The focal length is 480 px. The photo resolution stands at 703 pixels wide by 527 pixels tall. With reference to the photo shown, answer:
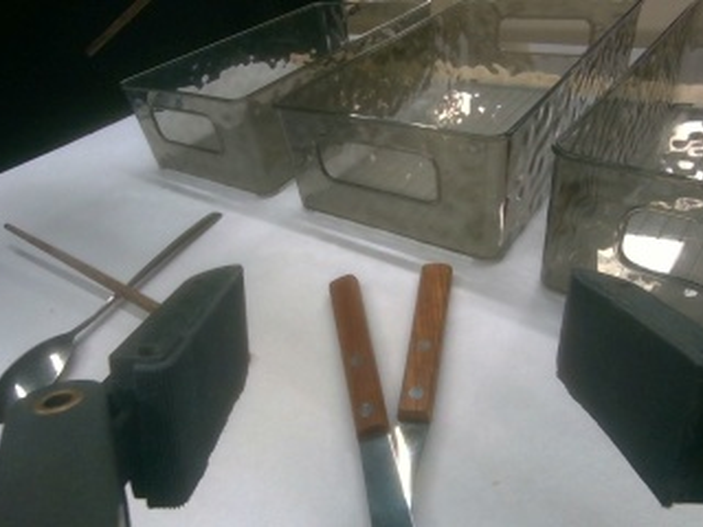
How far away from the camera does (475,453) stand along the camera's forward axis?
0.606 feet

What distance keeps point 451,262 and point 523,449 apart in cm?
11.6

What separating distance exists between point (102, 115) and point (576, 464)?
65.5 cm

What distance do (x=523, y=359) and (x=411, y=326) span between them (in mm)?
53

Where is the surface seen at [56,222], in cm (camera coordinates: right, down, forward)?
(-24.0, -3.3, 38.8)

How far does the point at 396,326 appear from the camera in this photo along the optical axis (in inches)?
9.57

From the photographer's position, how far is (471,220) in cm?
25.4

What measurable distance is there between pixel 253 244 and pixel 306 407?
0.456 feet

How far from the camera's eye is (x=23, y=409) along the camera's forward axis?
6.2 cm

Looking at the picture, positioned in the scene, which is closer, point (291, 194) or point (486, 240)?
point (486, 240)

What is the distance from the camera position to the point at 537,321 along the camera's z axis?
231mm

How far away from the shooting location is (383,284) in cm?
26.9

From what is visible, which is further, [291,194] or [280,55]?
[280,55]

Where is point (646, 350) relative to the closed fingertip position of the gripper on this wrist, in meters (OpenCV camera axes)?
(0.036, 0.005, -0.038)

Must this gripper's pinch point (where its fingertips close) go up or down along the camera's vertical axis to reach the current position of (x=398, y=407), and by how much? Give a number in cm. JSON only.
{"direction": "down", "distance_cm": 4.9}

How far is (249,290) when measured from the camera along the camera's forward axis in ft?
0.934

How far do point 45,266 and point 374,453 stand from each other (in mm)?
287

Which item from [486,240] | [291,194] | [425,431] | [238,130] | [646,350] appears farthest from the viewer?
[291,194]

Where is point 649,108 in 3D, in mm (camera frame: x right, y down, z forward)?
(197, -103, 311)

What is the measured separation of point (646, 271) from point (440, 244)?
110 millimetres

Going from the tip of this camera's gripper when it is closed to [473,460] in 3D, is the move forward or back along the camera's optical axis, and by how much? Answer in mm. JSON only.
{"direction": "forward", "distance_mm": 71}

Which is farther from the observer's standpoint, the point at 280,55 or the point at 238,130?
the point at 280,55

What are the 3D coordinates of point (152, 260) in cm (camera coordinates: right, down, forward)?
(-13.6, -0.2, 32.7)

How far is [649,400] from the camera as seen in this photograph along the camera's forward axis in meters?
0.074

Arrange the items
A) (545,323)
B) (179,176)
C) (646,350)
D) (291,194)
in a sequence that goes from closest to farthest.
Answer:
(646,350) → (545,323) → (291,194) → (179,176)

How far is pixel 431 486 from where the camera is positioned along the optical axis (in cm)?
17.8

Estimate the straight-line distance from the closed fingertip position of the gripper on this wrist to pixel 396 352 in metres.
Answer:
0.124
